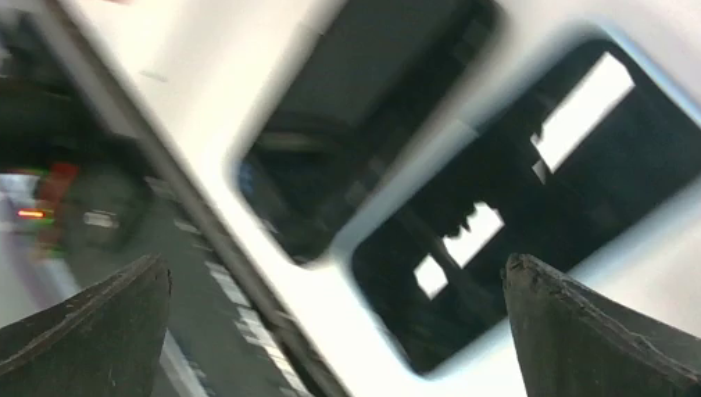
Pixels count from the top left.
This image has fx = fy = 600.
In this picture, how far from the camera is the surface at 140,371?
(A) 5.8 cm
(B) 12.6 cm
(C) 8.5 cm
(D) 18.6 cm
(B)
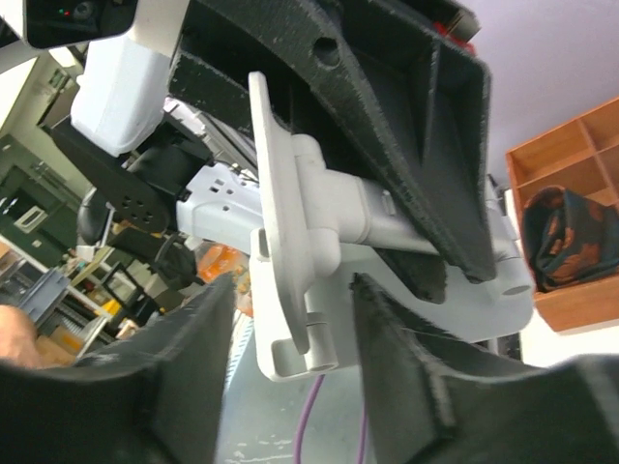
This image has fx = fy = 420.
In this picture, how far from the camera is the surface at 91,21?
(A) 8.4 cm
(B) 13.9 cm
(B)
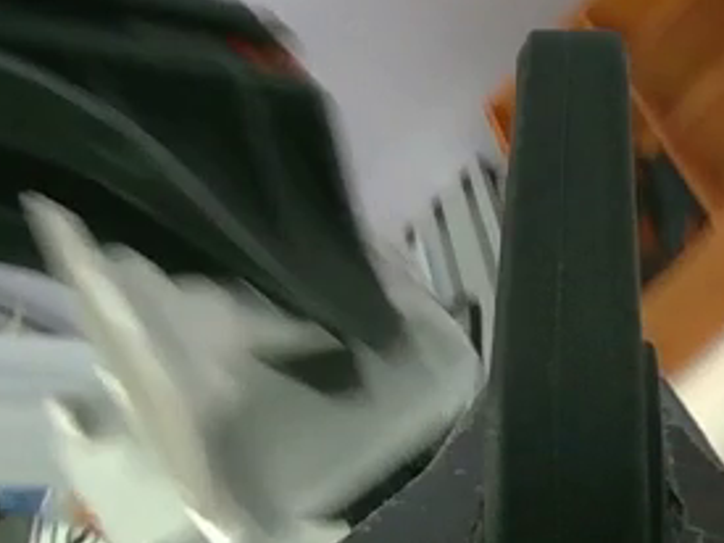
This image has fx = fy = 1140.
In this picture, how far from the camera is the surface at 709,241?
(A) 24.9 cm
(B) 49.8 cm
(B)
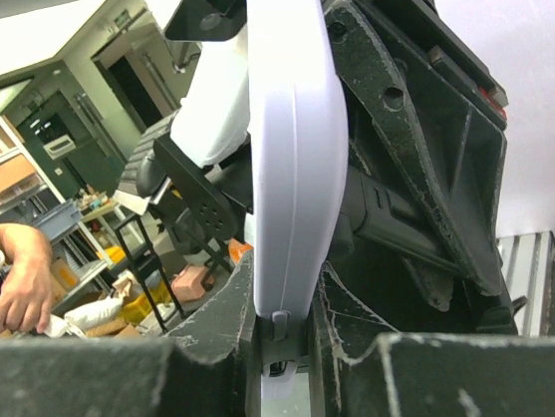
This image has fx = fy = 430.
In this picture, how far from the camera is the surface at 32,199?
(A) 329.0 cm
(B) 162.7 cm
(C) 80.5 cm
(A)
